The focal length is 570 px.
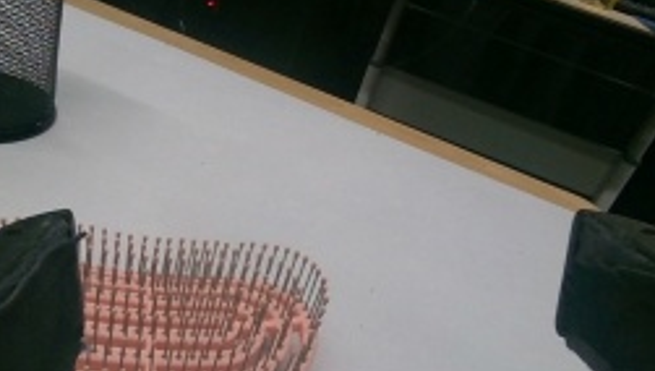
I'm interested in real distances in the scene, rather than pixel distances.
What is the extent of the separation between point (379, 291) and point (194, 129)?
167mm

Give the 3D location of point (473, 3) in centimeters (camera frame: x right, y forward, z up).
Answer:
(40.7, 165.7, 51.1)

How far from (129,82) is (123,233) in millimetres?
182

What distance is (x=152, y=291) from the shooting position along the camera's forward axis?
0.726 ft

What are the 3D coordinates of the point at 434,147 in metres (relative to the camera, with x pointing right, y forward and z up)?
(0.095, 0.525, 0.034)

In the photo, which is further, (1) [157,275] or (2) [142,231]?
(2) [142,231]

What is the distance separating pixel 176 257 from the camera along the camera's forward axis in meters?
0.247

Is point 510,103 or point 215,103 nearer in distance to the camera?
point 215,103

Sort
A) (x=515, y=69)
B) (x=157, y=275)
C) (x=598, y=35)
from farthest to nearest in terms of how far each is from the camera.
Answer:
(x=515, y=69), (x=598, y=35), (x=157, y=275)

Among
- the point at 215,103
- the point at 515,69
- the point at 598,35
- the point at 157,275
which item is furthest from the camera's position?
the point at 515,69

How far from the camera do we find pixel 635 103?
63.79 inches

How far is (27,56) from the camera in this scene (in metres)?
0.273

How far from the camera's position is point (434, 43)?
171.3cm

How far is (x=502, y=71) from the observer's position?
5.574 ft

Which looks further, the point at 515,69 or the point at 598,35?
the point at 515,69

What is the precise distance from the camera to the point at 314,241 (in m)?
0.296

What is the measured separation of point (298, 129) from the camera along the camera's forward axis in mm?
416

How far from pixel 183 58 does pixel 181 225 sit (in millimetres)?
244

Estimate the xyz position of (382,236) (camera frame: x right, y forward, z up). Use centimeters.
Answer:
(3.0, 32.1, -2.9)

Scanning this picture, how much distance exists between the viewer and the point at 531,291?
0.322m

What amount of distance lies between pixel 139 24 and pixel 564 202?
1.405 ft

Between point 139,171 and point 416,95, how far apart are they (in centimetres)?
153.3

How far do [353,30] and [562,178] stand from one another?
29.65 inches
